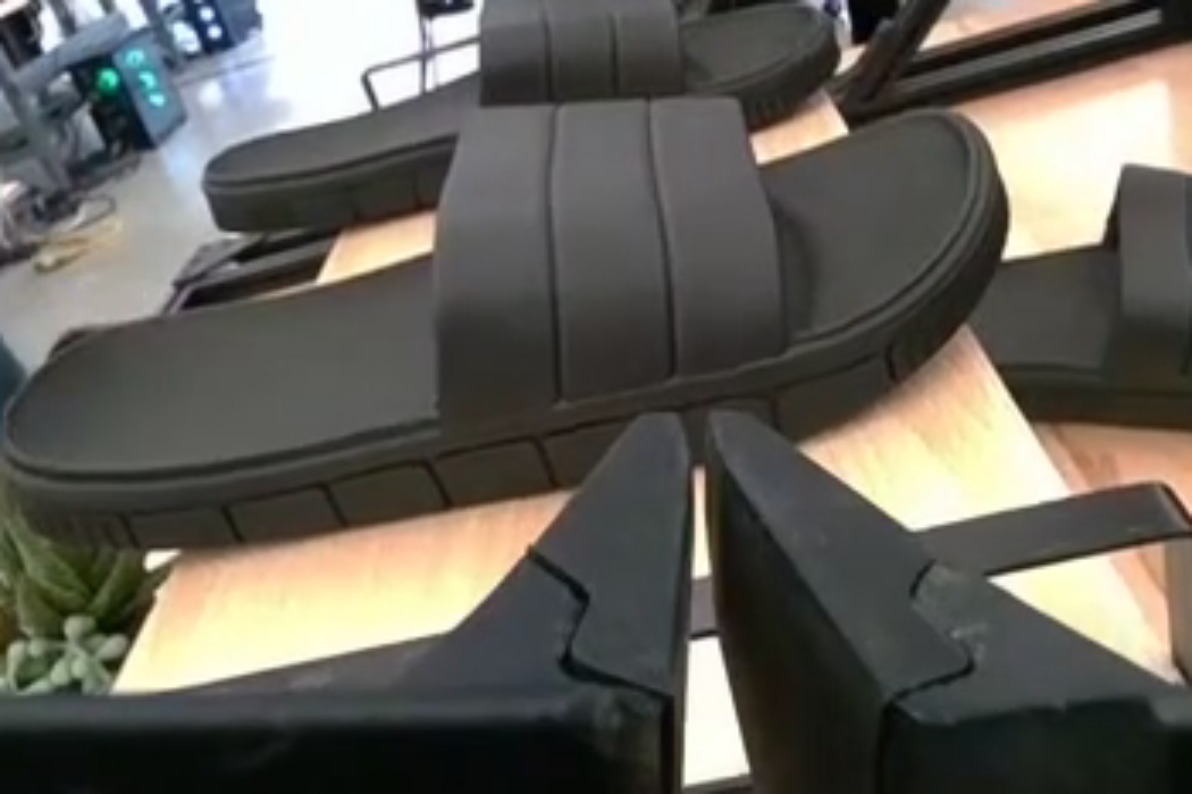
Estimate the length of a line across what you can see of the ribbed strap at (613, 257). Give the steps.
Physical size ≈ 6.9 cm
Edges: (438, 268), (775, 247)
Size in the image = √((775 - 438)² + (268 - 247)²) = 338 px
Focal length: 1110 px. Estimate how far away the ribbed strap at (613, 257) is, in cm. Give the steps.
Depth = focal length × physical size / size in the image = 1110 × 6.9 / 338 = 22.7 cm
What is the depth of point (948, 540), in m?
0.191
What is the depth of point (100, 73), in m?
4.622
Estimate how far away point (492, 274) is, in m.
0.224
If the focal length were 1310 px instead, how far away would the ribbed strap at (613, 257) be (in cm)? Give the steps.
Depth = focal length × physical size / size in the image = 1310 × 6.9 / 338 = 26.7 cm
